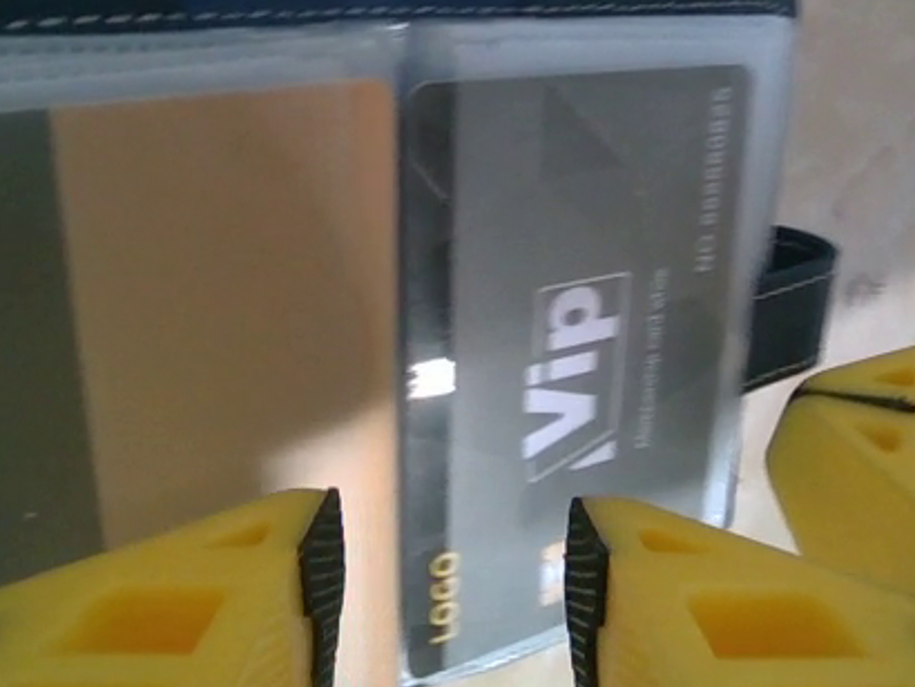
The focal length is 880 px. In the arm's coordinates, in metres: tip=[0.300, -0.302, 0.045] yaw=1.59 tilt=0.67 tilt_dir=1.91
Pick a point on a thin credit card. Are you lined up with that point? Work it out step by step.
Thin credit card: pixel (570, 201)
Going straight down, the gripper lands at: (366, 462)
Gap right in the picture ≈ 0.032 m
Gap up in the picture ≈ 0.028 m
Picture right, in the arm's axes = (cos(yaw), sin(yaw)) = (cos(1.59), sin(1.59)) = (-0.019, 1.000)
Picture up, in the arm's axes = (-sin(yaw), cos(yaw)) = (-1.000, -0.019)
Move = gap right × picture right + gap up × picture up = 0.032 × (-0.019, 1.000) + 0.028 × (-1.000, -0.019) = (-0.029, 0.031) m
New position = tip + move = (0.300, -0.302) + (-0.029, 0.031) = (0.271, -0.271) m
Distance to move = √((-0.029)² + 0.031²) = 0.042 m
Lined up (within 0.02 m)? 0.042 ≥ 0.02, so no
